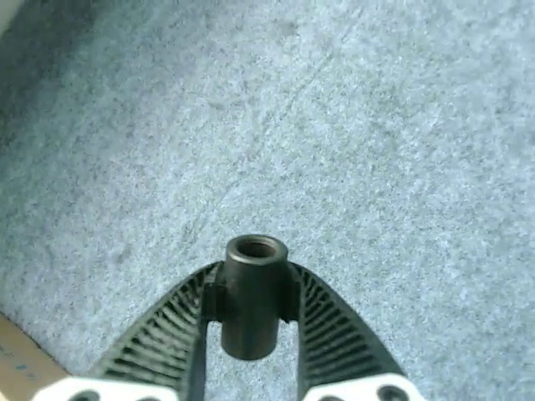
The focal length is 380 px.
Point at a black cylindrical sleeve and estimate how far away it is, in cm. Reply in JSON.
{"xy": [252, 295], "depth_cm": 11.1}
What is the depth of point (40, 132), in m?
0.320
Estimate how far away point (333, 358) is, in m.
0.085
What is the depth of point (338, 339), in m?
0.090
